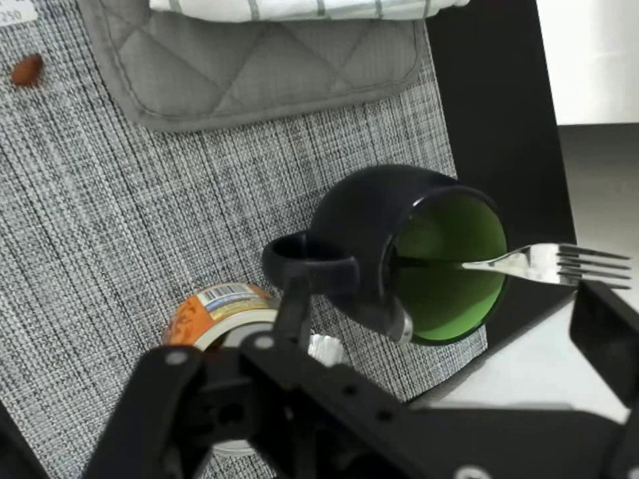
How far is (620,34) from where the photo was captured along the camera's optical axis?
1.432 feet

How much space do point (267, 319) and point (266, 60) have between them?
15.2 cm

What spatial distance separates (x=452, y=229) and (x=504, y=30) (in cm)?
20.2

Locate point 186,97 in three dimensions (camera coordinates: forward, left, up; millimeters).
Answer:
(278, 74, 79)

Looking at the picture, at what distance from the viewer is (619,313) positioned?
0.130m

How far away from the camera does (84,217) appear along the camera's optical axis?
27.7 centimetres

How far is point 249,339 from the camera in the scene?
11.7 cm

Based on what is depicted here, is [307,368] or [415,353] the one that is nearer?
[307,368]

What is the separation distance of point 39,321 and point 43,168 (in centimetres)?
8.4

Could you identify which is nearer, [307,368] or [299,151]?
[307,368]

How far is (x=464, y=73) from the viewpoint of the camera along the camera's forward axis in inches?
14.47

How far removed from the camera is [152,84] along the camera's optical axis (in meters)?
0.269

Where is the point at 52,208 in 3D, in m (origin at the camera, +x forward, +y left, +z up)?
(0.270, 0.142, 0.016)

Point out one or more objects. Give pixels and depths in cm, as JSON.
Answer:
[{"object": "dark mug", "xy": [361, 229], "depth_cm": 24.8}]

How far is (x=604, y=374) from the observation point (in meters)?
0.136

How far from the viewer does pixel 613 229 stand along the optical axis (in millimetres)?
561

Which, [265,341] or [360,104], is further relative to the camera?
[360,104]
